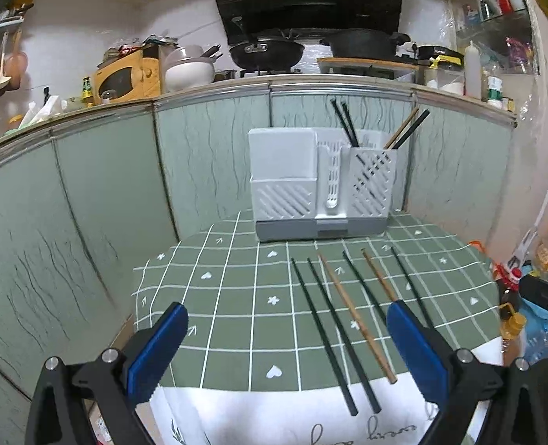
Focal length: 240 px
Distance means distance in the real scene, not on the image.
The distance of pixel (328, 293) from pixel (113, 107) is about 31 in.
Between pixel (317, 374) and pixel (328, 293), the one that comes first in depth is pixel (317, 374).
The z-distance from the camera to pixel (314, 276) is 13 in.
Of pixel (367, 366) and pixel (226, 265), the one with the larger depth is pixel (226, 265).
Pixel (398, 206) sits 29 in from the camera.
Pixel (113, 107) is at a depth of 23 in.
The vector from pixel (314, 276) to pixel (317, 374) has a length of 6 in.
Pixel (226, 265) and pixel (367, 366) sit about 10 in from each other.
